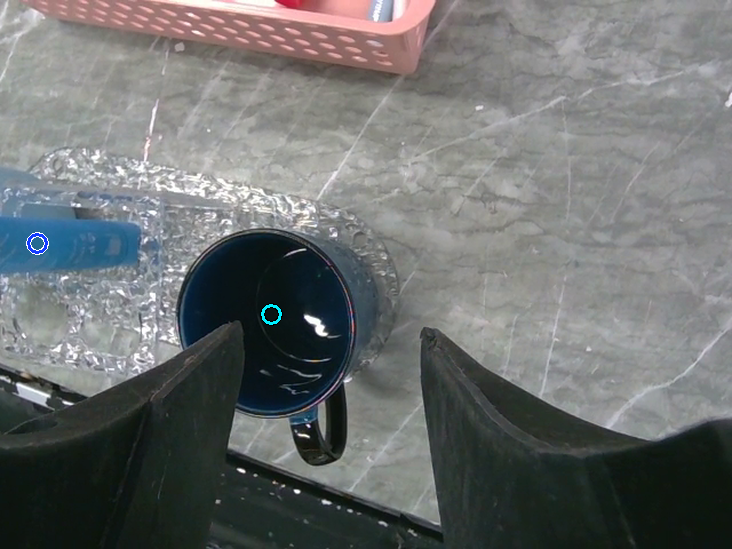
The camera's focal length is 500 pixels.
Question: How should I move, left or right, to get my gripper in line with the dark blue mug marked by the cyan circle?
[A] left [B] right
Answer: A

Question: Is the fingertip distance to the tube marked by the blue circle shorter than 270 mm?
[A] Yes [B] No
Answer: A

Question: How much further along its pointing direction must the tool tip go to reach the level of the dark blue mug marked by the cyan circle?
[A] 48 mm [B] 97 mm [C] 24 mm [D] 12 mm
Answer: B

